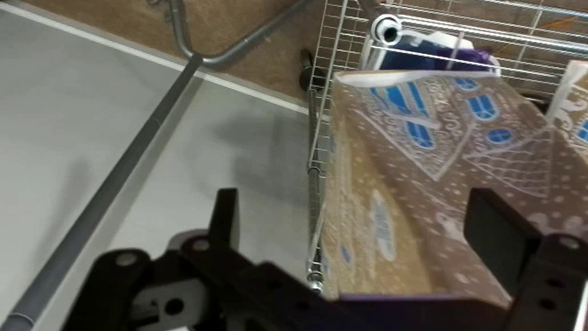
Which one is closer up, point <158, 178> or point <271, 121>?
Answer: point <158, 178>
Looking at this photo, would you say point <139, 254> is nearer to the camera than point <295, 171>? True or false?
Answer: true
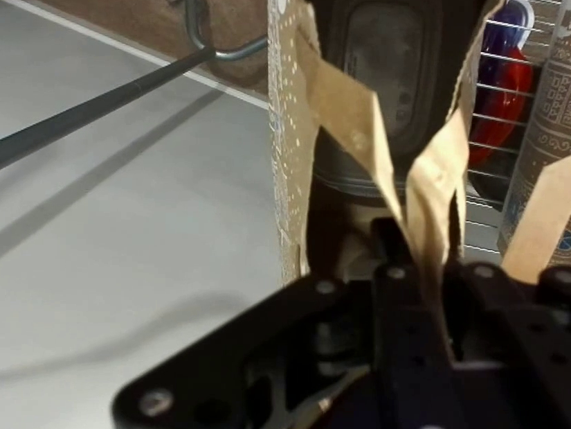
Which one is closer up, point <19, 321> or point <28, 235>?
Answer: point <19, 321>
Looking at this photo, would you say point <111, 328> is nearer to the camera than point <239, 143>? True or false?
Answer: true
